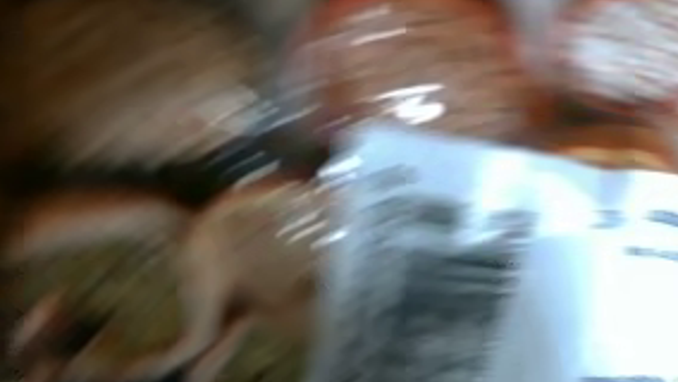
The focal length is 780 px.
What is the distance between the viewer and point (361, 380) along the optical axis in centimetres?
9.1

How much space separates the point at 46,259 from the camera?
8.1cm

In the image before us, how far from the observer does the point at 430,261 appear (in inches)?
3.46

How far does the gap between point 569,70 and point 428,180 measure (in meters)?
0.020

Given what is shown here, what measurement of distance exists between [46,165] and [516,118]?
47 mm

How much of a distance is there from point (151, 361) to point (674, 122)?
65 mm

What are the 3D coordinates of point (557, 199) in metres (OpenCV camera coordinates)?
(0.025, 0.001, 0.088)

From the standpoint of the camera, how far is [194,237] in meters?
0.083

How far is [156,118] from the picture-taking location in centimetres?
7.9

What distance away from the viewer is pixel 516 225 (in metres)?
0.088

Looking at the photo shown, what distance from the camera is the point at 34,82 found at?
0.075 meters

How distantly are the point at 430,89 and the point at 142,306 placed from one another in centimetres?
3.8

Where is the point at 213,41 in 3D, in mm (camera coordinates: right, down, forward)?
(-11, -14, 77)

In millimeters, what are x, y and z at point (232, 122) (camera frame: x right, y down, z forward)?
(-10, -7, 80)

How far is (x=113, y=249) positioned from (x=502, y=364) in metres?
0.046

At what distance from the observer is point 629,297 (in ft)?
0.304

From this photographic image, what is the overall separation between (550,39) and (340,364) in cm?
4.4

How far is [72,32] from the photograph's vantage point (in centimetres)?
7.4
